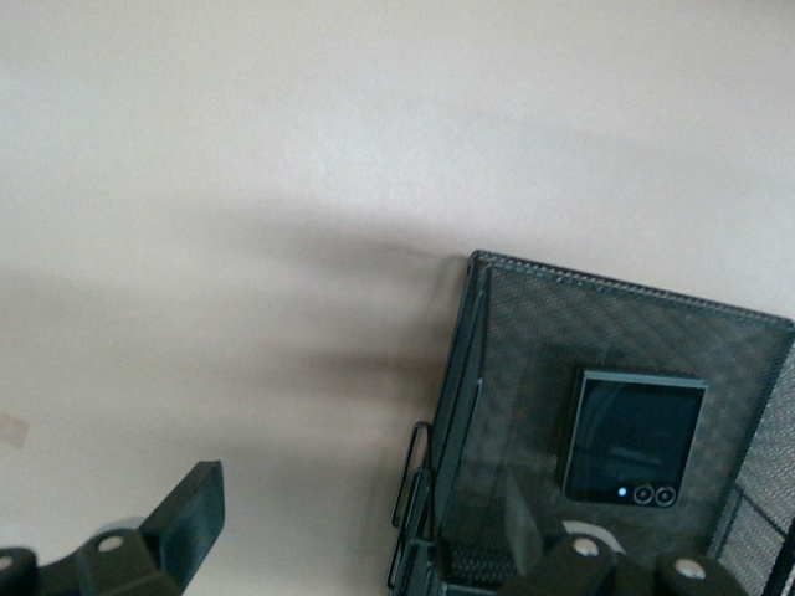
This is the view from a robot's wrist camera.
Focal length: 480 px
How wide must the gripper open to fit around the small black phone? Use a full sentence.
=> The real width of the small black phone is roughly 0.073 m.
the depth at the small black phone? Use a full sentence.
=> The small black phone sits 0.278 m from the camera.
